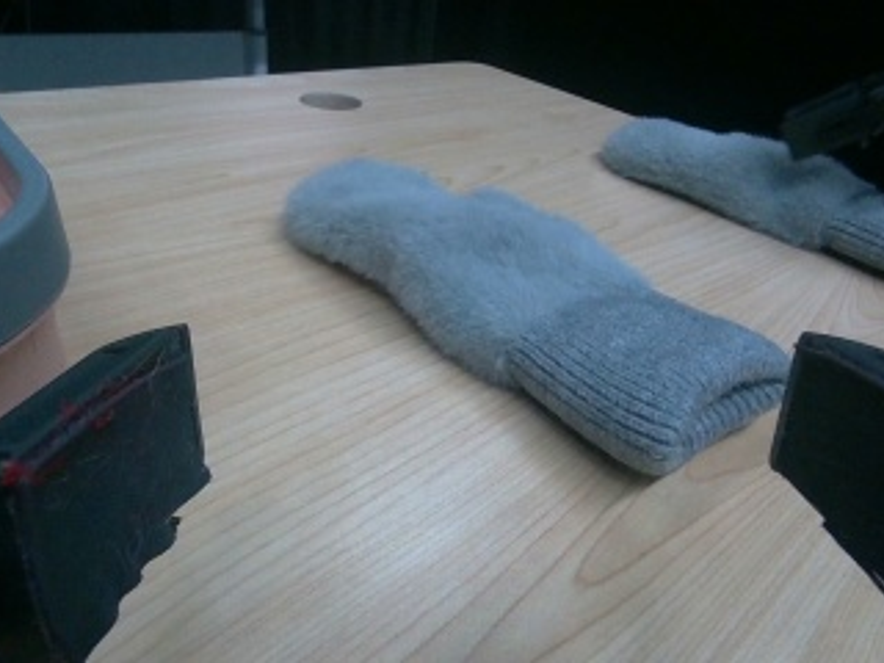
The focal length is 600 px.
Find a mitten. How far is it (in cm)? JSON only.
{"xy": [656, 377], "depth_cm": 18.2}
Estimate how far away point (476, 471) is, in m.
0.18
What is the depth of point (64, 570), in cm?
6.0
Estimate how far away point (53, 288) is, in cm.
10.4
